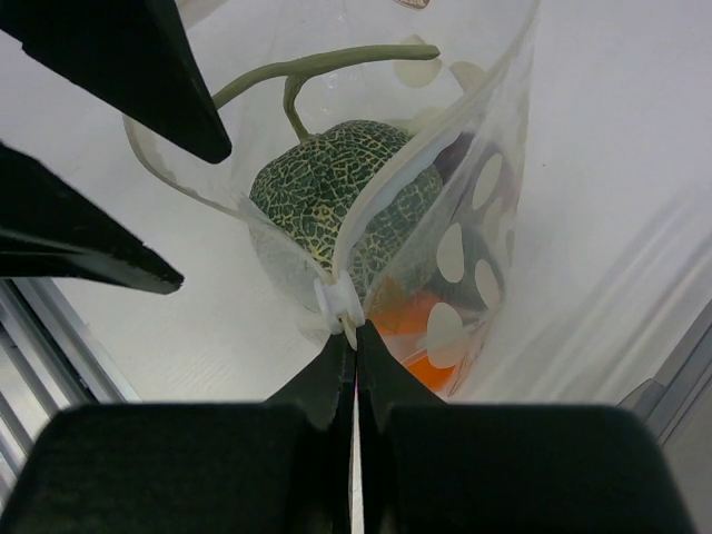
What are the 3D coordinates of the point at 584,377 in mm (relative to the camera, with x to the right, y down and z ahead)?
(169, 80, 326)

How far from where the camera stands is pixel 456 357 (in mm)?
327

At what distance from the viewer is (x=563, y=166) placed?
37.4 centimetres

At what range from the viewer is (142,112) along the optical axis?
0.145m

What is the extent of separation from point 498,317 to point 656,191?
0.175 m

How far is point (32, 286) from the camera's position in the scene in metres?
0.379

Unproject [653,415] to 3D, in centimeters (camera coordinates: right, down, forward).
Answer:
(15.7, 7.7, 23.1)

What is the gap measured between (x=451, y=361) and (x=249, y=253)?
0.188 m

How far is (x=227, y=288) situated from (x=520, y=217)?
25.2 centimetres

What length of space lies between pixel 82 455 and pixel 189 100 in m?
0.129

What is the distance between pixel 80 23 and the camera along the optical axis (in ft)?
0.385

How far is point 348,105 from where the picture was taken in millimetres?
411

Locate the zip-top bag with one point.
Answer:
[488, 211]

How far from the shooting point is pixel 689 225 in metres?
0.352

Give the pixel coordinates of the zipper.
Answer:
(403, 178)

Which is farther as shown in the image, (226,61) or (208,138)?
(226,61)

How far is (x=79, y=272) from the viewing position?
122mm

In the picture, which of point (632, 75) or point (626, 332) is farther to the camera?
point (632, 75)

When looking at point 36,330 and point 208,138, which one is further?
point 36,330
